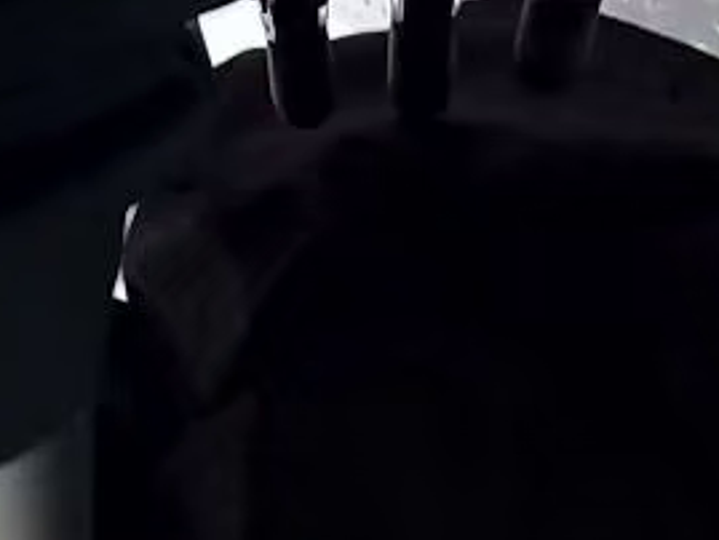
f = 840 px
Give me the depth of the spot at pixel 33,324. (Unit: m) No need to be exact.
The spot at pixel 33,324 sits about 0.07 m away.

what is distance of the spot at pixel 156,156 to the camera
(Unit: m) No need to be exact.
It's 0.07 m away.

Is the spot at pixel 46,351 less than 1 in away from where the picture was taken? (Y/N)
N

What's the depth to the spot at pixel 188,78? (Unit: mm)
69 mm.

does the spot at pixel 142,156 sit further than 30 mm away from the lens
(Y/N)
Y

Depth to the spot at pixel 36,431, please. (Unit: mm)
Its depth is about 73 mm.

